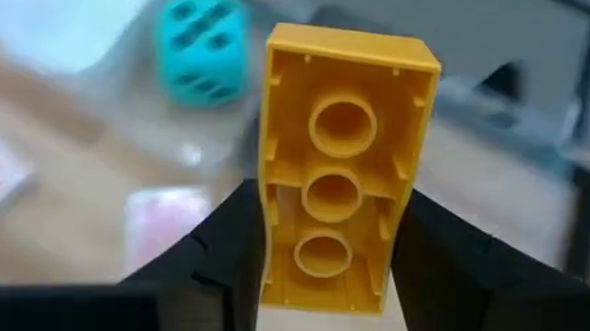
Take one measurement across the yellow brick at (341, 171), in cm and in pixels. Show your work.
Physical size ≈ 3.2 cm
Endpoints: (258, 163), (415, 179)
Size in the image = √((415 − 258)² + (179 − 163)²) = 158 px
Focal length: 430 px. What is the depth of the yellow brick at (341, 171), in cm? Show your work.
Distance from the camera = focal length × physical size / size in the image = 430 × 3.2 / 158 = 8.7 cm
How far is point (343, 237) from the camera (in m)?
0.098
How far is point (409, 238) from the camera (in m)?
0.086
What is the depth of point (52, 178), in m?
0.402
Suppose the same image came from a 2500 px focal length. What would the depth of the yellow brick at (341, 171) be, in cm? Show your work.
Distance from the camera = focal length × physical size / size in the image = 2500 × 3.2 / 158 = 50.6 cm
